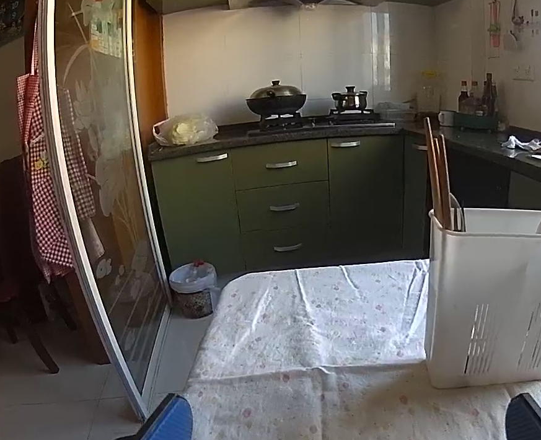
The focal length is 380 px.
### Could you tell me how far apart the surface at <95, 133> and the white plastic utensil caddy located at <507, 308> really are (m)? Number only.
1.355

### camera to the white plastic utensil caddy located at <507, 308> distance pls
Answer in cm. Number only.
26.2

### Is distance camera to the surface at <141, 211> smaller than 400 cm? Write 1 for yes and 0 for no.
1

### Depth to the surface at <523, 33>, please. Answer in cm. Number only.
146.5

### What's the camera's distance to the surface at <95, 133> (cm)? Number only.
125.5

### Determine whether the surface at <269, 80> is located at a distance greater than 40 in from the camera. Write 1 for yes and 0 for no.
1

